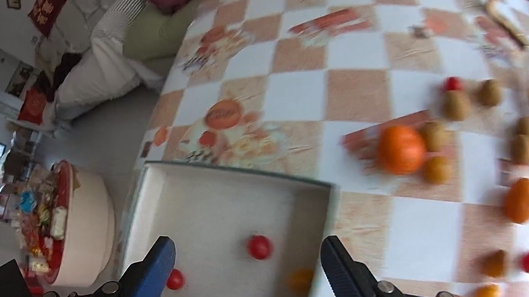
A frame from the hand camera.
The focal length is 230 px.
Planning a pinch grasp on the red tomato @ (260, 246): how wide is it? Measure in cm. No need to be exact. Answer in a sentence.

I'd put it at 2 cm.

What distance separates the red tomato @ (260, 246) from the camera? Measure in cm. No need to be exact. Tell me briefly.

About 18 cm from the camera.

Find the distance between the brown fruit @ (433, 131) and the camera. Measure in cm. No need to be exact. Answer in a sentence.

The brown fruit @ (433, 131) sits about 13 cm away.

